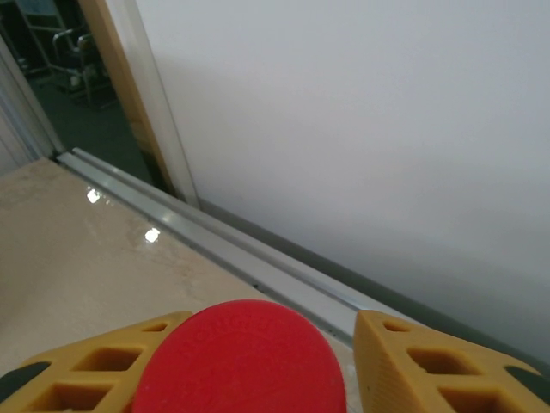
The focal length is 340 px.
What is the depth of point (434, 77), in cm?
20.0
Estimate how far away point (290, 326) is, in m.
0.061
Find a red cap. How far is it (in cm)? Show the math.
Pixel: (245, 356)
Edge pixels: (152, 356), (334, 356)
Size in the image = 334 - 152 = 182 px
Actual size ≈ 3.1 cm
Distance = focal length * actual size / size in the image = 340 * 3.1 / 182 = 5.8 cm
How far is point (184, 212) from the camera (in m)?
0.405
